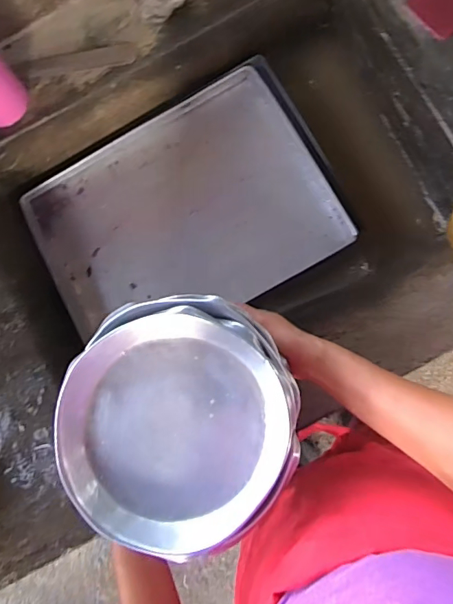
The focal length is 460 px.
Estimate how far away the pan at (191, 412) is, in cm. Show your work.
Endpoints: (176, 296), (176, 562)
Physical size ≈ 24.0 cm
Size in the image = 562 - 296 = 266 px
Depth = focal length · physical size / size in the image = 460 · 24.0 / 266 = 41.5 cm
